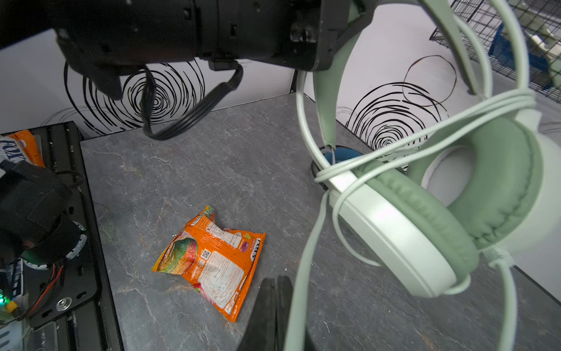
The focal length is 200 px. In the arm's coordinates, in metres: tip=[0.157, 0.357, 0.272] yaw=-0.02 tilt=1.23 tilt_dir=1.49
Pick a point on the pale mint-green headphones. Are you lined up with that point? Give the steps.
Pale mint-green headphones: pixel (427, 240)
Where the gripper would land if lowered vertically: (239, 344)
Gap right in the image: about 0.096 m
Gap up in the image: about 0.027 m
Image right, in the arm's axes = (cos(yaw), sin(yaw)) = (cos(-0.02), sin(-0.02)) = (1.000, -0.020)
Image up, in the arm's axes = (-sin(yaw), cos(yaw)) = (0.020, 1.000)
Move = gap right * image right + gap up * image up = 0.096 * (1.000, -0.020) + 0.027 * (0.020, 1.000) = (0.097, 0.025) m
Target = tip + move = (0.157, 0.357) + (0.097, 0.025) = (0.254, 0.382) m
Distance to move = sqrt(0.097^2 + 0.025^2) = 0.100 m
Lined up (within 0.02 m)? 0.100 >= 0.02, so no
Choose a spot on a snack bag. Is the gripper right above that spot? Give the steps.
Snack bag: pixel (211, 255)
Where the gripper would land if lowered vertically: (239, 344)
Gap right in the image: about -0.057 m
Gap up in the image: about 0.096 m
Image right, in the arm's axes = (cos(yaw), sin(yaw)) = (cos(-0.02), sin(-0.02)) = (1.000, -0.020)
Image up, in the arm's axes = (-sin(yaw), cos(yaw)) = (0.020, 1.000)
Move = gap right * image right + gap up * image up = -0.057 * (1.000, -0.020) + 0.096 * (0.020, 1.000) = (-0.055, 0.097) m
Target = tip + move = (0.157, 0.357) + (-0.055, 0.097) = (0.102, 0.454) m
Distance to move = sqrt((-0.055)^2 + 0.097^2) = 0.112 m
Lined up (within 0.02 m)? 0.112 >= 0.02, so no
